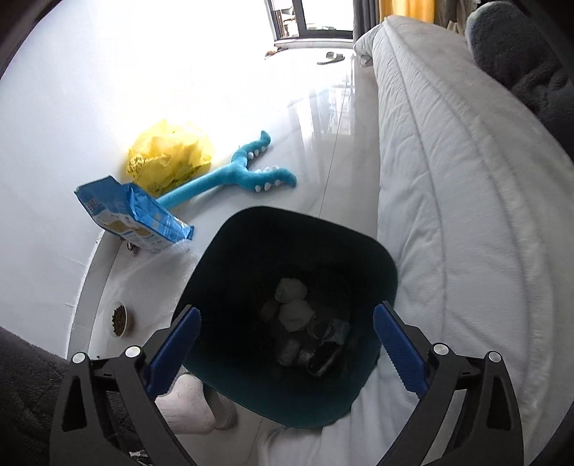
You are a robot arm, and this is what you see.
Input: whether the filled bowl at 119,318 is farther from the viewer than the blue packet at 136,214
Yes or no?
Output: Yes
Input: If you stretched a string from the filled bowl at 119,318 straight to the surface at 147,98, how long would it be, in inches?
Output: 32.6 inches
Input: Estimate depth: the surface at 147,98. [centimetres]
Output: 61.5 centimetres
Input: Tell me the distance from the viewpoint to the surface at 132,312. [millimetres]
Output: 542 millimetres
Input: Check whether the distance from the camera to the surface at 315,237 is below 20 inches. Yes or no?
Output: Yes
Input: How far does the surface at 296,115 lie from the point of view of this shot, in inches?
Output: 32.1 inches
